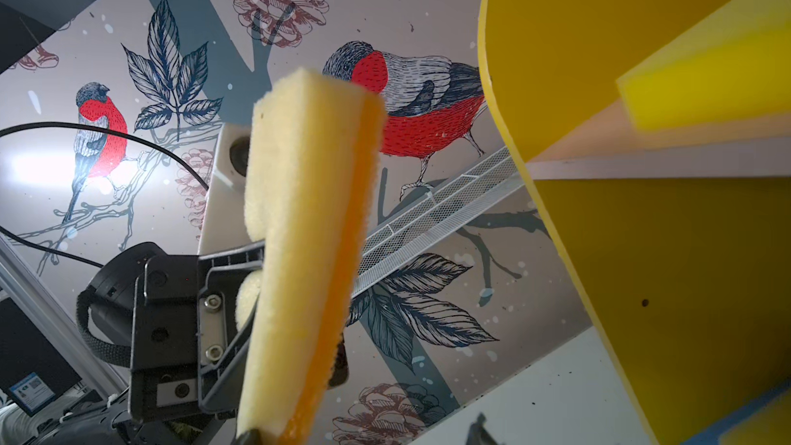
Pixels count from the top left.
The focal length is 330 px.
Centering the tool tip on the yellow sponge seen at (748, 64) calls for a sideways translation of 5 in right.
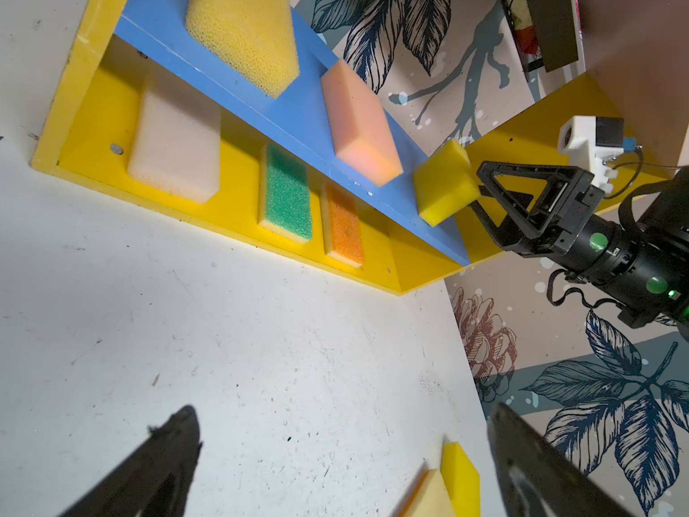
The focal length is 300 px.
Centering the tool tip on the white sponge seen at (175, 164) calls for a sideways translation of 6 in left.
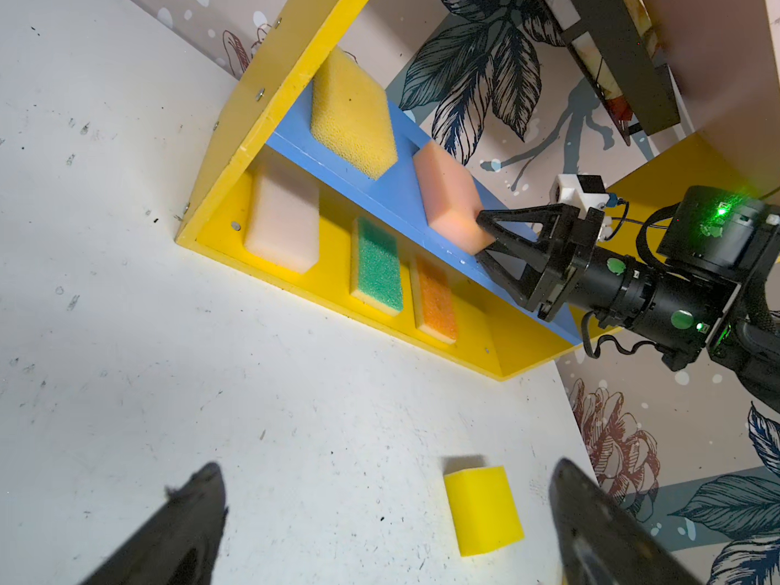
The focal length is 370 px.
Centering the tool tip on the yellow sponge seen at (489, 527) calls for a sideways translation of 4 in right.
